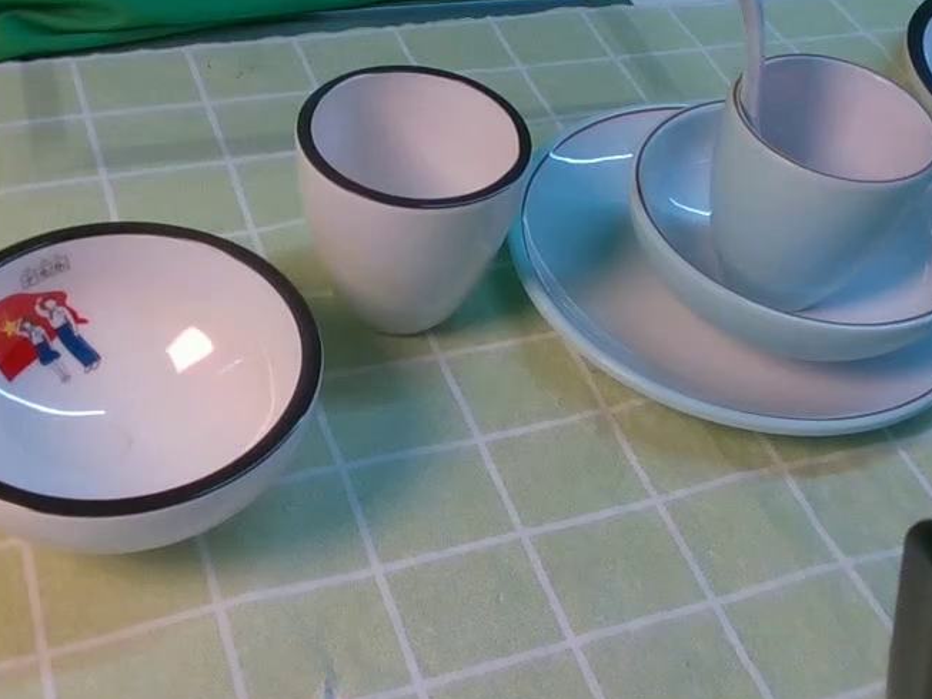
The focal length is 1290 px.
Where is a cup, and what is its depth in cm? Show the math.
Pixel: (416, 146)
Opposite edges: (368, 323), (431, 69)
Span in pixels = √((431 - 368)² + (323 - 69)²) = 262 px
Real span ≈ 9.0 cm
Distance = focal length · real span / span in pixels = 1290 · 9.0 / 262 = 44.3 cm
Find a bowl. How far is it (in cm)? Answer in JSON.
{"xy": [112, 367], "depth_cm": 40.9}
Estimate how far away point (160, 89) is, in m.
0.539
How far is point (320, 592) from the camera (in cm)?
37.5
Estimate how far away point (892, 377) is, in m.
0.453
